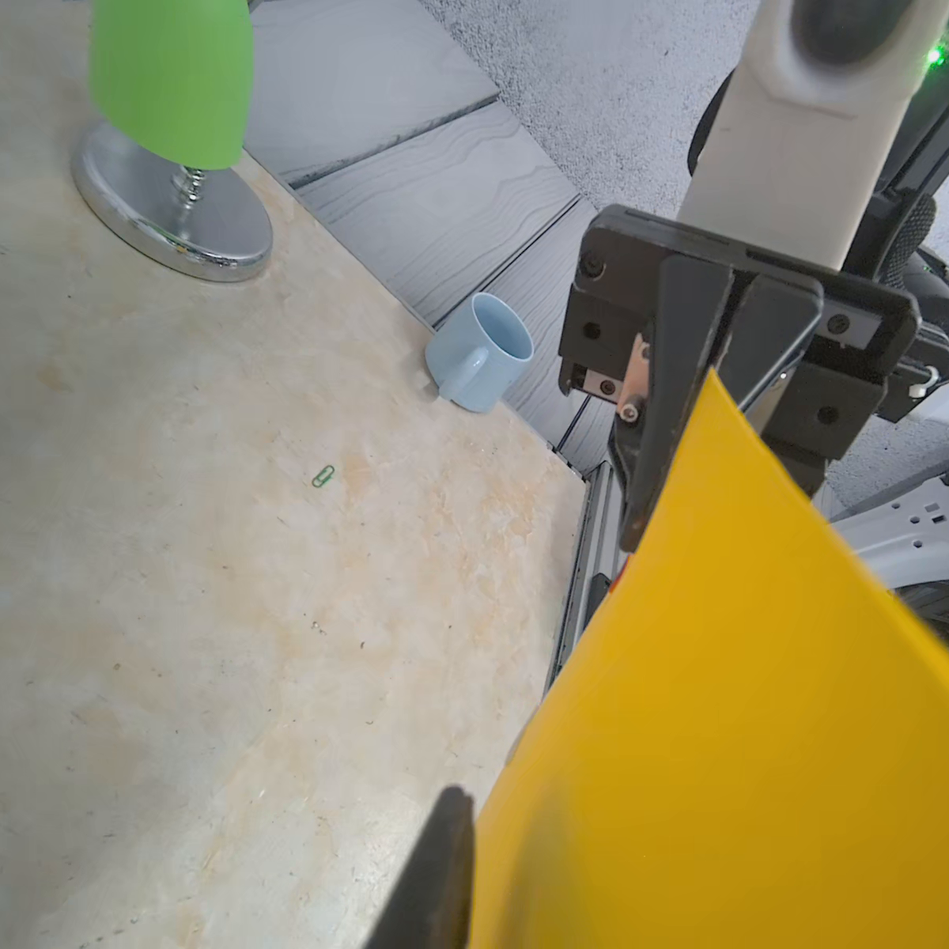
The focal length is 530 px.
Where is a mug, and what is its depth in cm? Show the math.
Pixel: (478, 353)
Edges: (440, 396), (514, 311)
Size in pixels = √((514 − 440)² + (396 − 311)²) = 113 px
Actual size ≈ 12.8 cm
Distance from the camera = focal length × actual size ÷ size in pixels = 530 × 12.8 ÷ 113 = 60.0 cm
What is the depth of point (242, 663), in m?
0.328
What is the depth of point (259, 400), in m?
0.429
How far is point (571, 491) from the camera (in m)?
0.686
